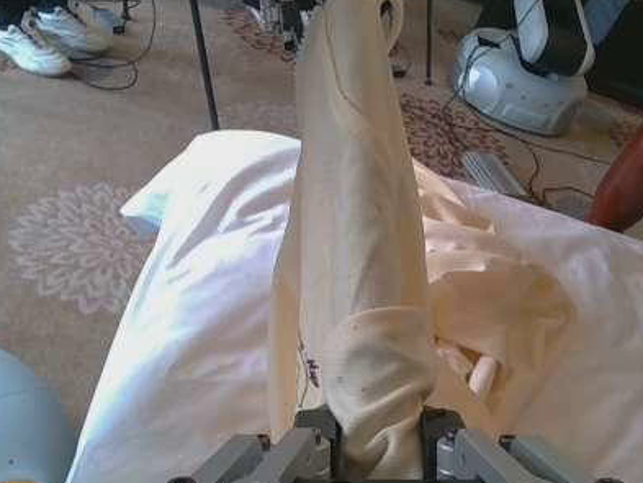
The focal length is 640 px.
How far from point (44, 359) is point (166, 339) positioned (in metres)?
0.741

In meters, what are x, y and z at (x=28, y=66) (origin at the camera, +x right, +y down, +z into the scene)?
(-0.880, -0.526, 1.976)

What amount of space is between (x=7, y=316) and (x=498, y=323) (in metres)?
1.029

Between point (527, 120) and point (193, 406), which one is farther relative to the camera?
point (527, 120)

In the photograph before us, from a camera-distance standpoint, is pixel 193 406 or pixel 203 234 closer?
pixel 193 406

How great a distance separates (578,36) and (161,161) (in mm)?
1690

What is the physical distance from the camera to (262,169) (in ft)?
2.634

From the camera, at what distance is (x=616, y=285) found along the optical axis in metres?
0.826

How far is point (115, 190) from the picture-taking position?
167.7 centimetres

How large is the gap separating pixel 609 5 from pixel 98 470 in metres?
2.859

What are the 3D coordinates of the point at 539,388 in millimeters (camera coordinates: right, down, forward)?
(225, 153, 649)

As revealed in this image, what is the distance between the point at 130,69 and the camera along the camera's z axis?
2163 mm

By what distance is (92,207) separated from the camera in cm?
160.0

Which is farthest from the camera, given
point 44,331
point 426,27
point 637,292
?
point 426,27

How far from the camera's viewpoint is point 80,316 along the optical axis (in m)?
1.335

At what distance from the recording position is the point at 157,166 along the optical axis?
1.812m

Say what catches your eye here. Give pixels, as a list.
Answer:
- clothes [350,239]

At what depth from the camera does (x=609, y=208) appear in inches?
43.36
